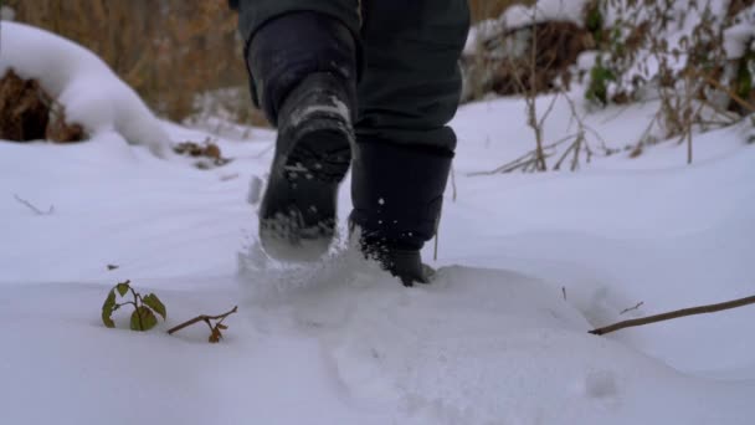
Give me the depth of the small plant sprout at (137, 303).
A. 1.006 m B. 0.464 m C. 4.718 m D. 2.178 m
Answer: A. 1.006 m
Tell me the distance from the viewpoint to the dry stick on snow at (203, 319).
A. 0.987 m B. 0.490 m
Answer: A. 0.987 m
Farther one, the spot at pixel (365, 168) or the black winter boot at (304, 129)?
A. the spot at pixel (365, 168) B. the black winter boot at (304, 129)
Answer: A. the spot at pixel (365, 168)
